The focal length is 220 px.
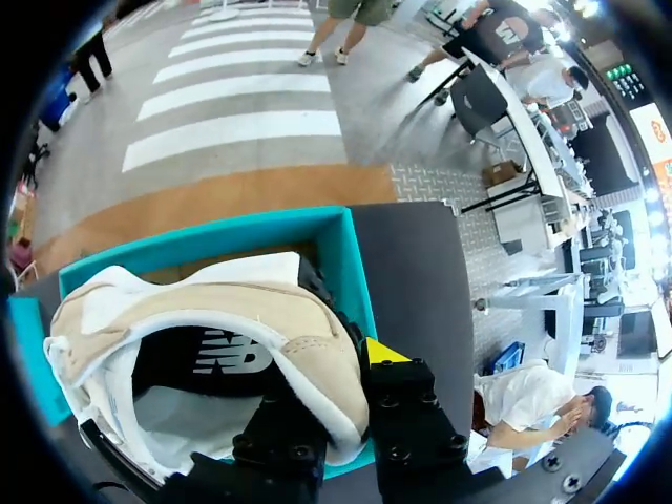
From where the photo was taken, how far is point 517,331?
176.5 cm

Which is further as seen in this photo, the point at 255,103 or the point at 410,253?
the point at 255,103

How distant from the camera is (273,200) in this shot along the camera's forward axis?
3.432ft

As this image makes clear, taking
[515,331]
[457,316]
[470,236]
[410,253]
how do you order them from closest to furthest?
[410,253]
[457,316]
[470,236]
[515,331]

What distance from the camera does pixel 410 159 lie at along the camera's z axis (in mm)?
1436

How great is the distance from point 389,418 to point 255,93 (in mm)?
1687

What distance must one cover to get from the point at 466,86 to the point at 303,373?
1.589 metres

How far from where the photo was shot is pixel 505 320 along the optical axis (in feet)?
5.502

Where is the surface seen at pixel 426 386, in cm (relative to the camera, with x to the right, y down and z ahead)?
(3.0, 5.1, 7.3)

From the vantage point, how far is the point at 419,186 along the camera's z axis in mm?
1431

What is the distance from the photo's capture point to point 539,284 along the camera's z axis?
135.5 centimetres

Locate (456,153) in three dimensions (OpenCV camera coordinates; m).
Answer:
(0.935, -0.929, 1.649)

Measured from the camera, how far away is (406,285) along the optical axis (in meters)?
0.383

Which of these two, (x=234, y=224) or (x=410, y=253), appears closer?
(x=234, y=224)

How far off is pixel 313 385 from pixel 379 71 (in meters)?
2.296

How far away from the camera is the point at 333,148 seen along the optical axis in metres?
1.234

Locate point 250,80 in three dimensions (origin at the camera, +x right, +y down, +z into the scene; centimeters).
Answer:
(-72.3, -128.1, 107.9)

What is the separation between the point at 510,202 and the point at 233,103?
222.3cm

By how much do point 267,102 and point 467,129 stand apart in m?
1.312

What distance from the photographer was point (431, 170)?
1495mm

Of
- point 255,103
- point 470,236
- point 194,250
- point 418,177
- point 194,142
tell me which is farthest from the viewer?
point 470,236

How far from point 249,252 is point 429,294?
32.4 centimetres

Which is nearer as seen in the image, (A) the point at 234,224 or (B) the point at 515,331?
(A) the point at 234,224
